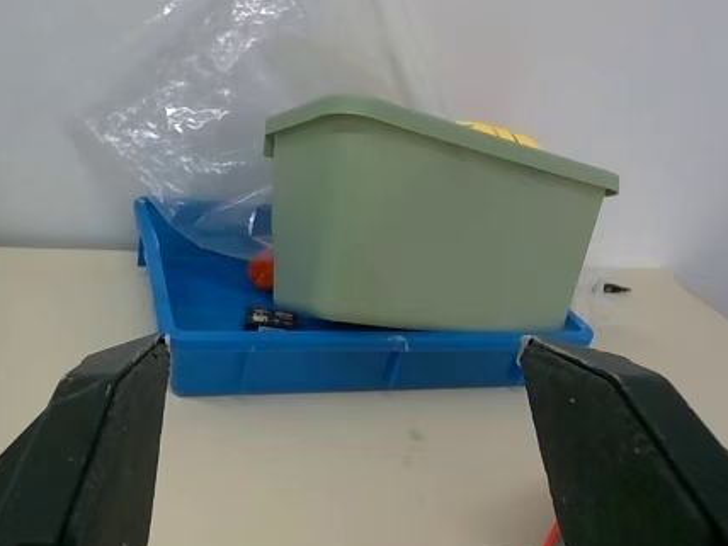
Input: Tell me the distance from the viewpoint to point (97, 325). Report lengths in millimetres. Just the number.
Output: 510
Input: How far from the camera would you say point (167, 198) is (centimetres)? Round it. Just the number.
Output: 57
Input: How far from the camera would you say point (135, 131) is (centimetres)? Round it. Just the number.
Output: 57
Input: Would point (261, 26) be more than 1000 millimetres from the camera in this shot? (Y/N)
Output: N
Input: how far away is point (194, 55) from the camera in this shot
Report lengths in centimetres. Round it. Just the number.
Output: 57
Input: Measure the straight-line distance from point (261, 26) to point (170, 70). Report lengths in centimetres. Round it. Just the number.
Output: 9
